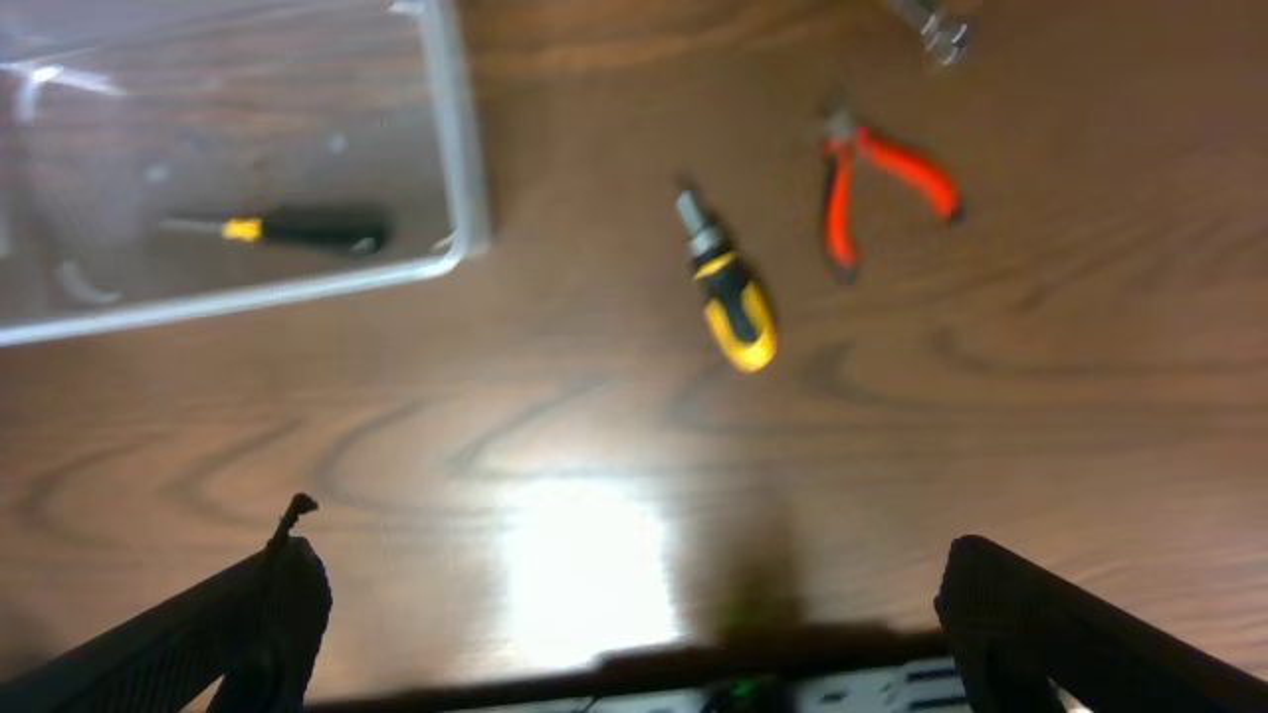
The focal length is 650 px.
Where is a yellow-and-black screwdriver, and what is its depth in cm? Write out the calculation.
Pixel: (738, 307)
Edges: (698, 196), (756, 369)
Apparent span = sqrt((756 - 698)**2 + (369 - 196)**2) = 182 px
Actual span ~ 11.0 cm
Depth = focal length * actual span / apparent span = 650 * 11.0 / 182 = 39.3 cm
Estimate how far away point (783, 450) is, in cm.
40.8
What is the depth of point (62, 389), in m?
0.43
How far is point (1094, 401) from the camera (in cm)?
39.3
